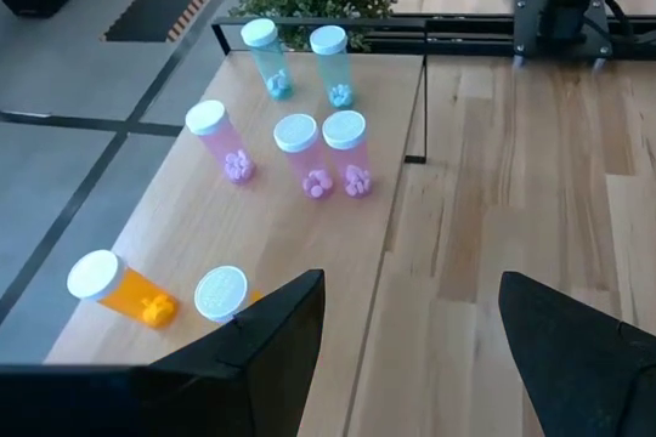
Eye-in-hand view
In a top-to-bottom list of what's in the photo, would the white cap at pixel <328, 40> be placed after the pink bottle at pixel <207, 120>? no
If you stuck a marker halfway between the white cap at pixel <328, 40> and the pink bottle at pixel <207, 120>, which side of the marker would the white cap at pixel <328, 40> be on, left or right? right
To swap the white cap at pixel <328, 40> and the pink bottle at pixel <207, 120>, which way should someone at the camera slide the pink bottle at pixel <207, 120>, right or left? right
